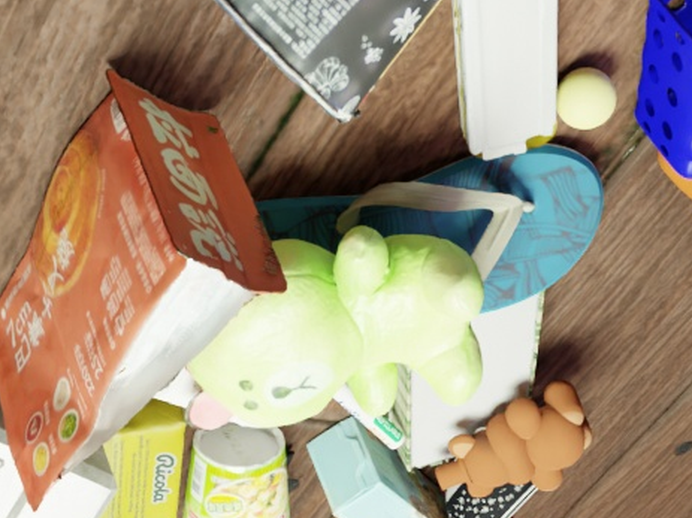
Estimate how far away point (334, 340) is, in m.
0.818
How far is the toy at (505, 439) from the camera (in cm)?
110.4
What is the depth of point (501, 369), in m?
1.052
